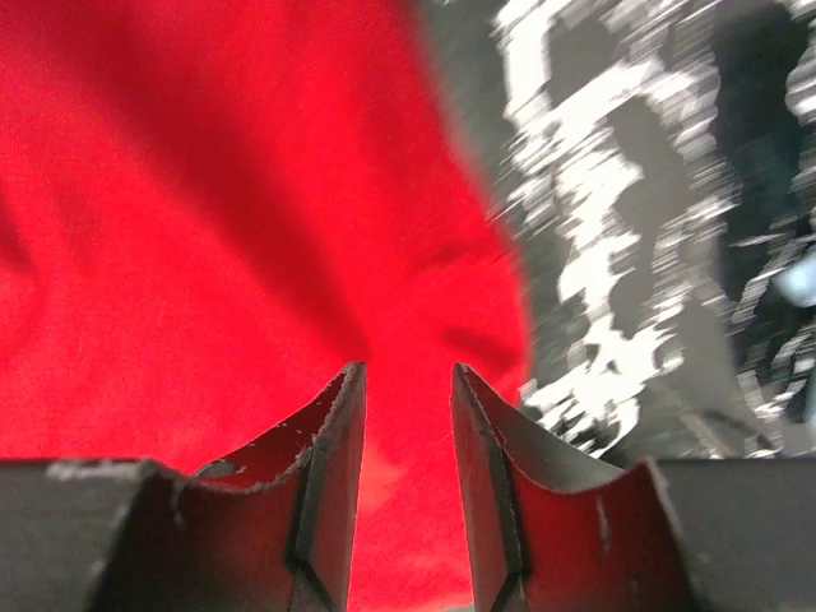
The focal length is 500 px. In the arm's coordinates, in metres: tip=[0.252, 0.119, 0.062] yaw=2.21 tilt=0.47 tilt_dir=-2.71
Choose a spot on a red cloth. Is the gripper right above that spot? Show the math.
Red cloth: at (242, 213)
Going straight down, the gripper lands at: (394, 306)
Error right in the image: about -0.052 m
Error up in the image: about 0.040 m
Image right, in the arm's axes = (cos(yaw), sin(yaw)) = (cos(2.21), sin(2.21)) = (-0.597, 0.803)
Image up, in the arm's axes = (-sin(yaw), cos(yaw)) = (-0.803, -0.597)
Move = error right * image right + error up * image up = -0.052 * (-0.597, 0.803) + 0.040 * (-0.803, -0.597) = (-0.001, -0.066) m
Target = tip + move = (0.252, 0.119) + (-0.001, -0.066) = (0.251, 0.053) m
Length of the move = sqrt((-0.001)^2 + (-0.066)^2) = 0.066 m
Lined up (within 0.02 m)? 0.066 >= 0.02, so no
